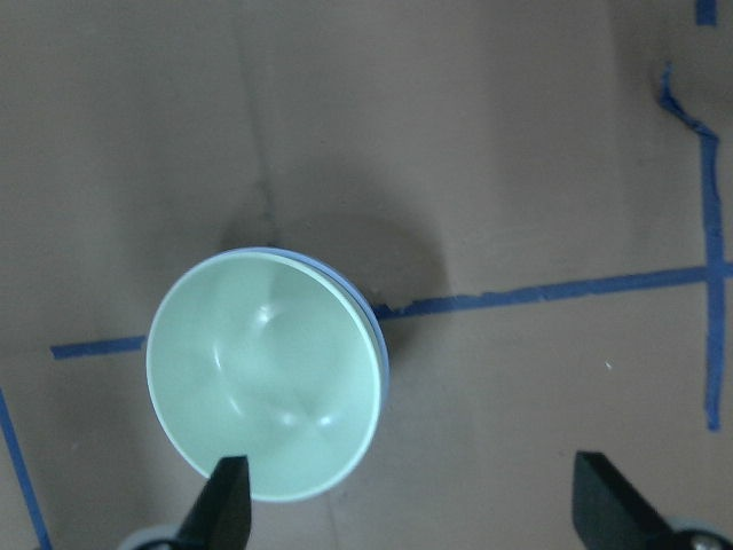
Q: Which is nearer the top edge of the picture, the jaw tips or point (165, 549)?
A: the jaw tips
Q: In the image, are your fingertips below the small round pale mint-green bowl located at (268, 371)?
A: yes
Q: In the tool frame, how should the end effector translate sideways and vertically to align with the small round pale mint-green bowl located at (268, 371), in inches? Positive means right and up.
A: (-3.0, -0.8)
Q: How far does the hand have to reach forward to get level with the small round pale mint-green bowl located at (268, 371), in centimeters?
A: 18.0
